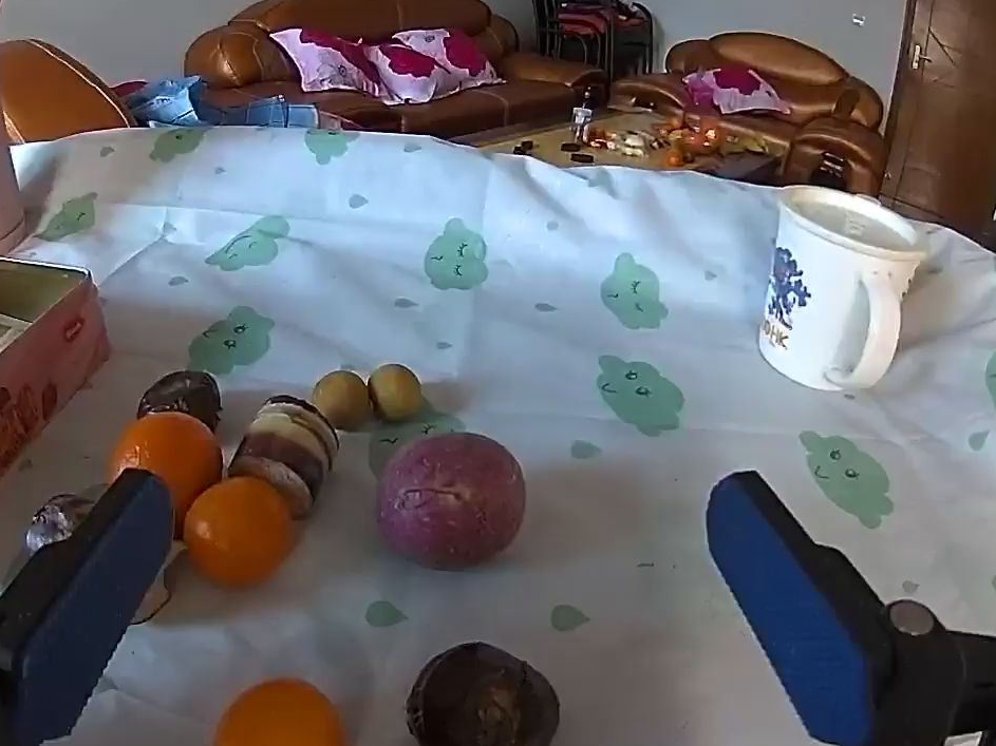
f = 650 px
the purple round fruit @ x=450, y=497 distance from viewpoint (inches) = 7.8
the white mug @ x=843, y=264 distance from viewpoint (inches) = 11.4
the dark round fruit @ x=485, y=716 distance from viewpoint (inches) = 5.7
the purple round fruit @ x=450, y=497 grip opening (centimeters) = 4.9
